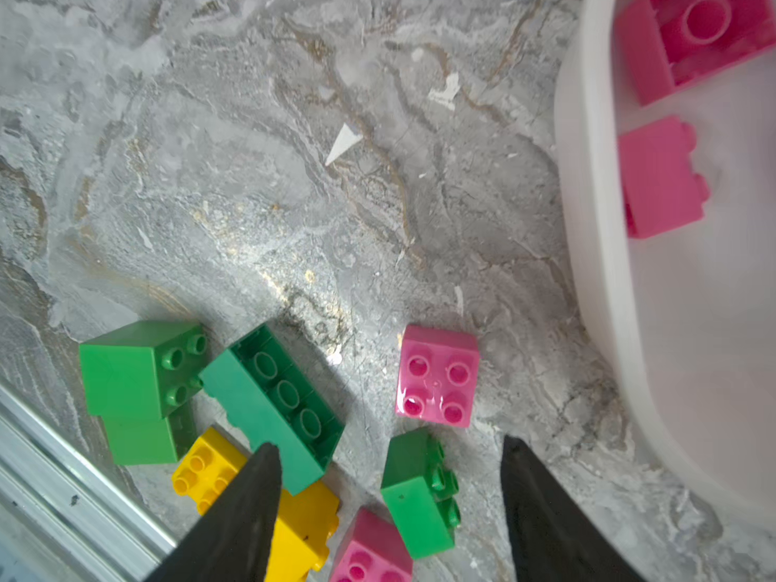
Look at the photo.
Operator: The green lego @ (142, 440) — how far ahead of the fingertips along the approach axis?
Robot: 0.060 meters
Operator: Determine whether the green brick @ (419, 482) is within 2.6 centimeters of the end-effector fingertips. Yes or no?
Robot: no
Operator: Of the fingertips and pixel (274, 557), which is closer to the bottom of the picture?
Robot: pixel (274, 557)
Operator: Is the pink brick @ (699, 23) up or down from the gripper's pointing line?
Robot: up
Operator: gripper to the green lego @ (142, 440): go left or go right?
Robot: left
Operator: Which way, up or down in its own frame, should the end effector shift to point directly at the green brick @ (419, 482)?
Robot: down
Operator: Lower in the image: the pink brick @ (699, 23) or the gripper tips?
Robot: the gripper tips
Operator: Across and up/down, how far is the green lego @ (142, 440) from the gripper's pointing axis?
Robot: left: 0.121 meters; down: 0.068 meters
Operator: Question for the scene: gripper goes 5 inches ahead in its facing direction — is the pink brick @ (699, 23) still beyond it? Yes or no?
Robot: no
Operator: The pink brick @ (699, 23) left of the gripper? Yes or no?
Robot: no
